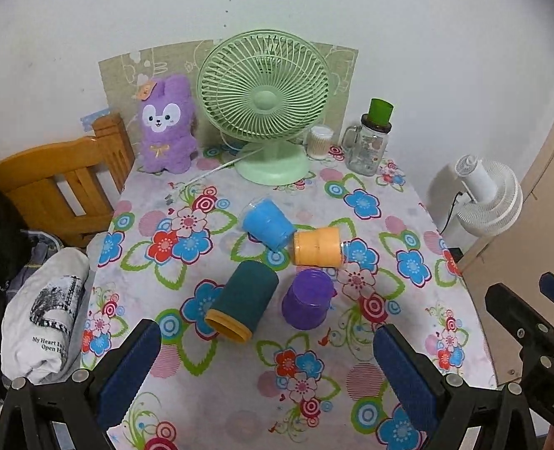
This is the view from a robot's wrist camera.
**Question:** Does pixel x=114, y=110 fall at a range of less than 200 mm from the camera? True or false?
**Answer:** false

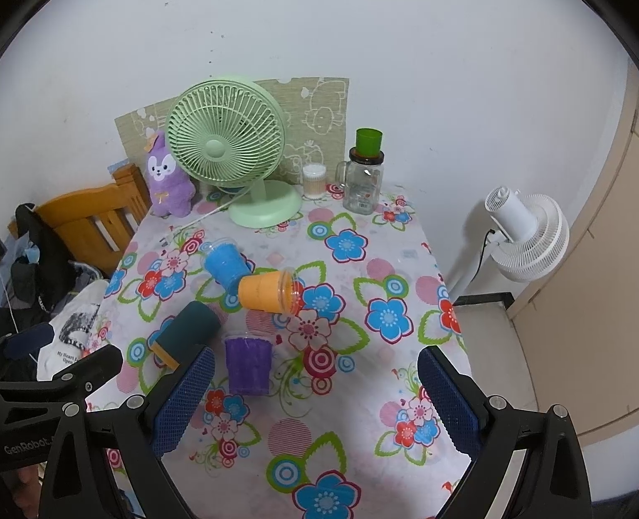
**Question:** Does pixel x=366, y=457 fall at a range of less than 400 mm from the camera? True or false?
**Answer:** true

